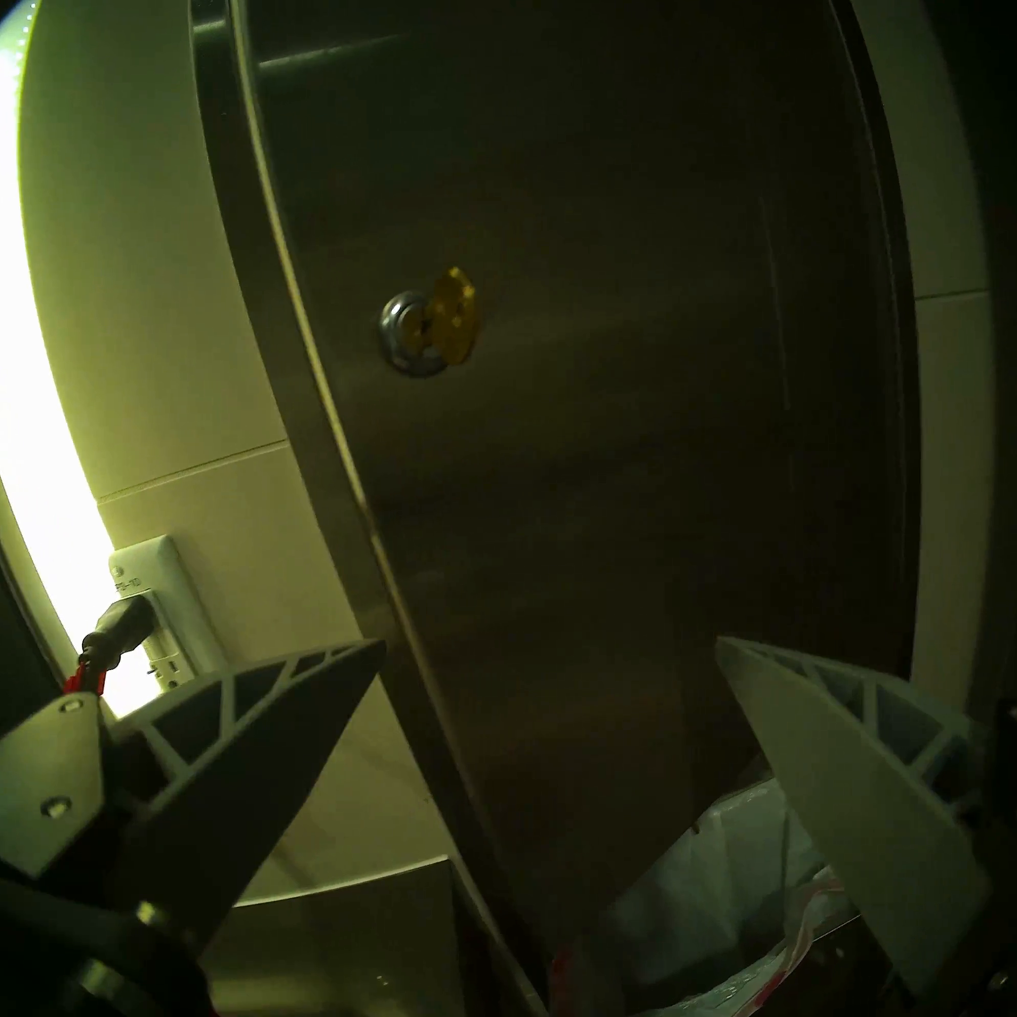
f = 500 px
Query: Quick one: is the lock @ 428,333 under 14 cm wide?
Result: Yes
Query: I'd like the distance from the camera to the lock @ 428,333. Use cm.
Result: Maybe 27.6 cm.
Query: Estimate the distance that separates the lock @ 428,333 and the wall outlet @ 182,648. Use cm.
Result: My estimate is 23.9 cm.
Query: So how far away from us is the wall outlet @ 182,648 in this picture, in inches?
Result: I'd estimate 10.8 in.
